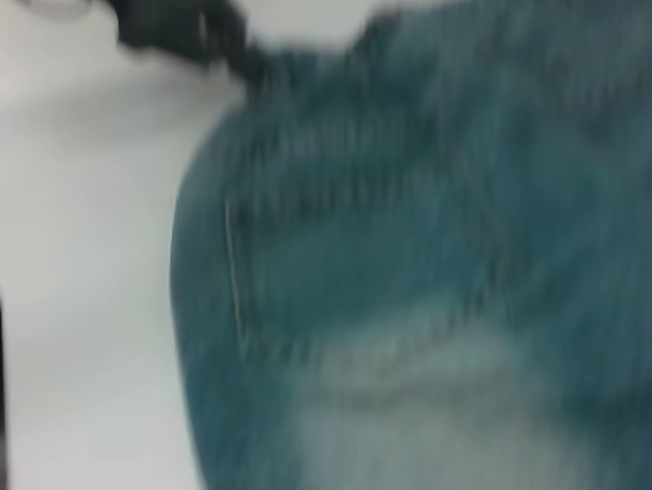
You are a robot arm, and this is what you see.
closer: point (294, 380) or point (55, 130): point (294, 380)
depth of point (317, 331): 406 millimetres
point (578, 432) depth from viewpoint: 341 millimetres
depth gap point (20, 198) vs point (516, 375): 175 millimetres
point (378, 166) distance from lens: 487 millimetres
